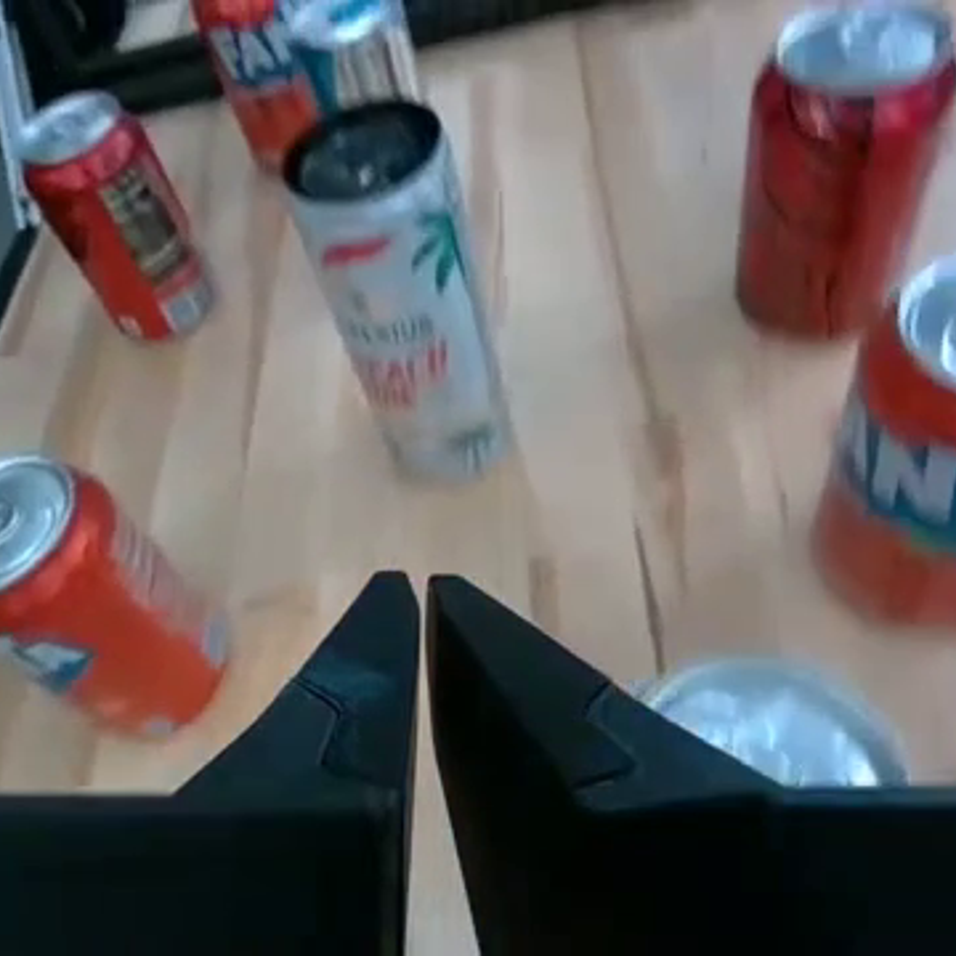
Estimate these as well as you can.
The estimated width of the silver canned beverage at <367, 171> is 5 centimetres.
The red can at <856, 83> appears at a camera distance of 28 centimetres.
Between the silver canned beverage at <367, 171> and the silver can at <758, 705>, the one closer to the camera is the silver can.
